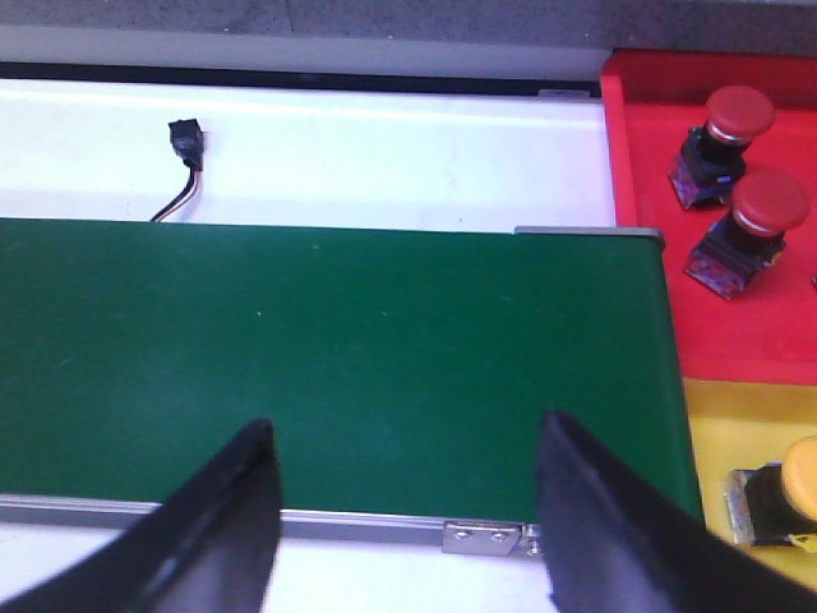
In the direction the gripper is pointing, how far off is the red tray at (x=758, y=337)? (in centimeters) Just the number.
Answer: 24.4
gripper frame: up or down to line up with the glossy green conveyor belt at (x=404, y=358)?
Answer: down
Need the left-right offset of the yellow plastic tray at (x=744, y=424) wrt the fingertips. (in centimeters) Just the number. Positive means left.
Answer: -18.3
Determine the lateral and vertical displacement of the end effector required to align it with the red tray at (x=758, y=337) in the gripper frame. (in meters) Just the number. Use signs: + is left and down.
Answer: -0.204, 0.086
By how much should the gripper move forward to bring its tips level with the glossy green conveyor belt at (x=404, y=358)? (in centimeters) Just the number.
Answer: 17.5
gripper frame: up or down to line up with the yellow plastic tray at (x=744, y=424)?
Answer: down
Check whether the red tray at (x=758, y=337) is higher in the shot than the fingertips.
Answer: yes
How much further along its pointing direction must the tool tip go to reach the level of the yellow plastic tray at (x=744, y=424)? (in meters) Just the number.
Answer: 0.204
